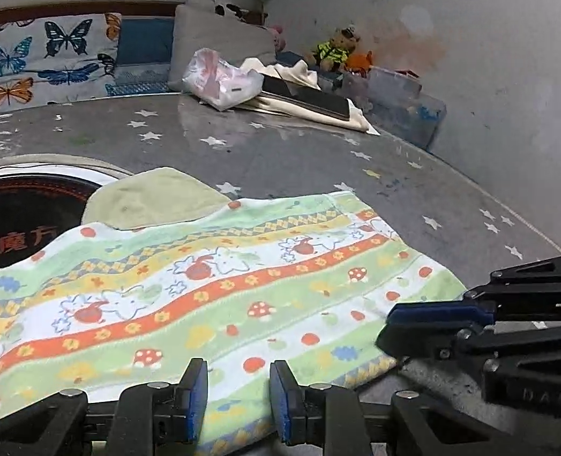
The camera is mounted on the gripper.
Prompt: Where in the image can you see the plain green cloth?
Response: 155,200

Prompt: Can the camera see the grey star-print table right now? Reply YES or NO.
Response: YES.

Prompt: I want to know how far the surface at 386,104 is from the camera. A rough figure will do. Write numbers in words.
Response: One thousand six hundred nineteen millimetres.

Prompt: Point to the plastic bag.
Response: 220,78

Prompt: Depth reading at the phone? A rough figure will do. Write numbers in words.
Response: Six hundred thirty-two millimetres.

